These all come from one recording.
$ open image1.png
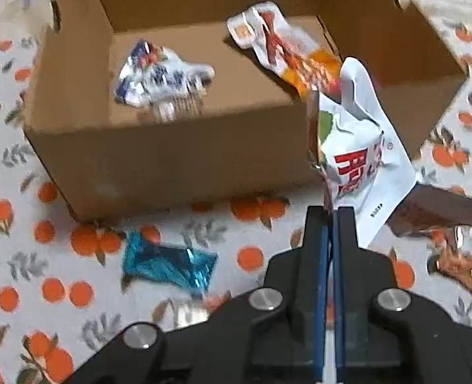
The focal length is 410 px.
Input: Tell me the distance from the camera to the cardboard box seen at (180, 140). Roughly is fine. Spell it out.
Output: twenty-four centimetres
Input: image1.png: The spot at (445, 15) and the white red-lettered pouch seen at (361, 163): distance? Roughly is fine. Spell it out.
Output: fifty-four centimetres
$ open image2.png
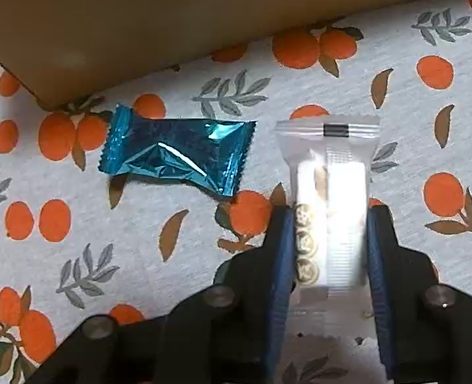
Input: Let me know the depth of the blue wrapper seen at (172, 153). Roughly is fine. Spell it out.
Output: seventeen centimetres
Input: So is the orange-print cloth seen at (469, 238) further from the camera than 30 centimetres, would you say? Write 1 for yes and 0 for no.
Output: 0
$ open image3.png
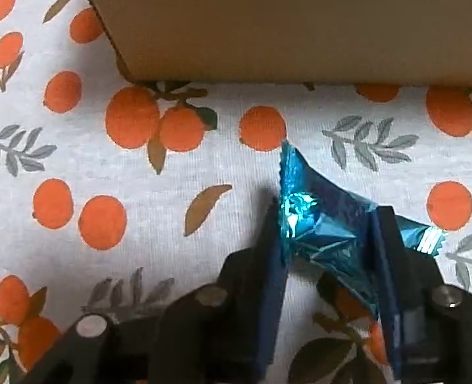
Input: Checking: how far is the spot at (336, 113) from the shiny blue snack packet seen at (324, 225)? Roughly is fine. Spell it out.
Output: seven centimetres
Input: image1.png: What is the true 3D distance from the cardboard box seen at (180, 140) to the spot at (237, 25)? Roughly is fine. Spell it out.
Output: twenty-three centimetres
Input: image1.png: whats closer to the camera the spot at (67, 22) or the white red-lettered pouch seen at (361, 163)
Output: the white red-lettered pouch seen at (361, 163)
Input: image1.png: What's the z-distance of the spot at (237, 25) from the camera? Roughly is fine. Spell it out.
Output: forty-two centimetres
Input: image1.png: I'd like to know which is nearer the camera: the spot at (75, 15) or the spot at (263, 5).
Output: the spot at (75, 15)
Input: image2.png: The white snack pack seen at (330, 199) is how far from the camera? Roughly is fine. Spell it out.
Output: twelve centimetres
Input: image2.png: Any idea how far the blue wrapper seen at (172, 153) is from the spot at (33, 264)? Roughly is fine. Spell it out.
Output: ten centimetres
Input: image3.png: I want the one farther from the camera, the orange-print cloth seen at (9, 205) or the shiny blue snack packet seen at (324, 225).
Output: the orange-print cloth
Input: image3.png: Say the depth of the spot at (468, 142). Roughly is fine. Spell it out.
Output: fifteen centimetres
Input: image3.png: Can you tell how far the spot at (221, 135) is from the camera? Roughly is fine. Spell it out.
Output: sixteen centimetres
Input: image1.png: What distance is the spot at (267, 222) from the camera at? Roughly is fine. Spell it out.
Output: thirty-three centimetres
